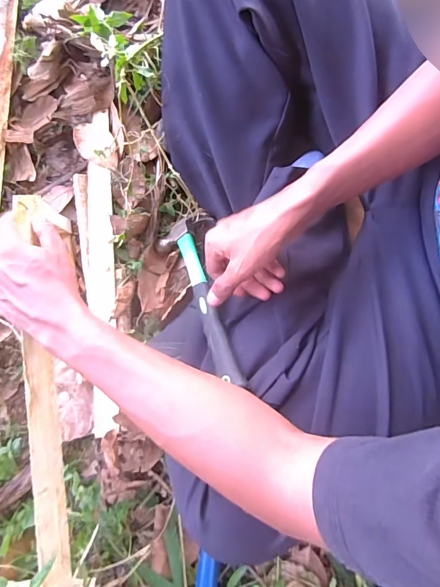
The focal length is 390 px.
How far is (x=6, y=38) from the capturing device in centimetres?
50.7

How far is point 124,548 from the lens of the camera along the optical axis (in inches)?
21.49

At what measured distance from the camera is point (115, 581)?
0.534 metres

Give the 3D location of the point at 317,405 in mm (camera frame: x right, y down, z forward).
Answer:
(85, 94, 379)

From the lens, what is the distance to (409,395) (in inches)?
15.65

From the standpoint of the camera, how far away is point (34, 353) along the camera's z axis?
42.6 centimetres

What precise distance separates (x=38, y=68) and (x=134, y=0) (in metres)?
0.176

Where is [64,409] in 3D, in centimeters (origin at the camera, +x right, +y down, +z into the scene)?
(-21.3, 14.9, 55.3)

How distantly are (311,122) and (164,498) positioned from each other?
0.513 meters

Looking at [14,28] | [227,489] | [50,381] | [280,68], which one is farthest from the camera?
[14,28]

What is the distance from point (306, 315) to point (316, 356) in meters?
0.048

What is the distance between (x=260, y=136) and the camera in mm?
442

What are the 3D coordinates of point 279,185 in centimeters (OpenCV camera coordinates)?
(7.2, -13.4, 46.0)

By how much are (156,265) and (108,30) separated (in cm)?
33.3

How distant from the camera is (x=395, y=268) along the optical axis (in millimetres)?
439

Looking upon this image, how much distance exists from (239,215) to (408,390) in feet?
0.747

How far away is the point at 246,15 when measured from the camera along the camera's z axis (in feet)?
1.118

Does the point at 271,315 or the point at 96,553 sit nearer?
the point at 271,315

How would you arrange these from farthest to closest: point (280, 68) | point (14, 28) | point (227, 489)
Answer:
point (14, 28) → point (280, 68) → point (227, 489)

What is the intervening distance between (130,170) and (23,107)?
0.222 meters

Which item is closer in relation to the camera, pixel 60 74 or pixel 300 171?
pixel 300 171

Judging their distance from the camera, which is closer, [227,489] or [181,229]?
[227,489]

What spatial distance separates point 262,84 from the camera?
40.5cm
